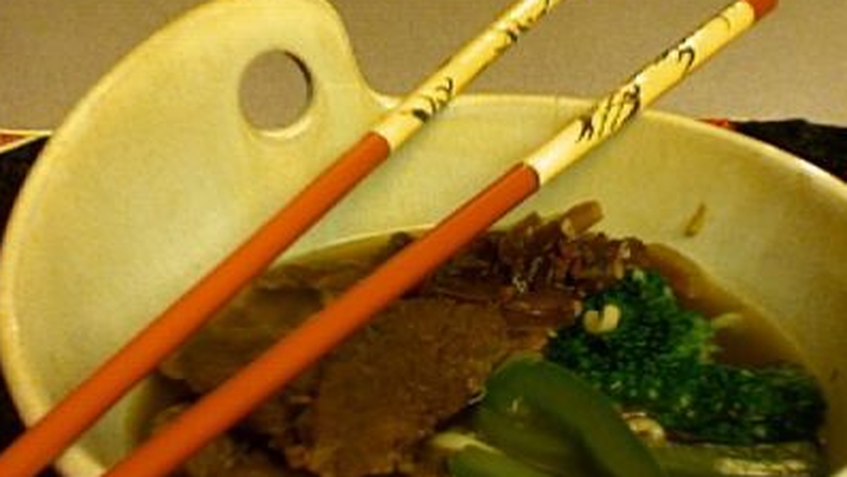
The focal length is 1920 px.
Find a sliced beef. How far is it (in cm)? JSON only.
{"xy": [396, 386], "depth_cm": 31.5}
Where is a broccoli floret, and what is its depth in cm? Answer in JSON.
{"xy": [682, 369], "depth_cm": 32.6}
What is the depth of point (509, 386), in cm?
31.3
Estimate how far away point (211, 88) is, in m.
0.356
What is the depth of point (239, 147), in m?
0.367
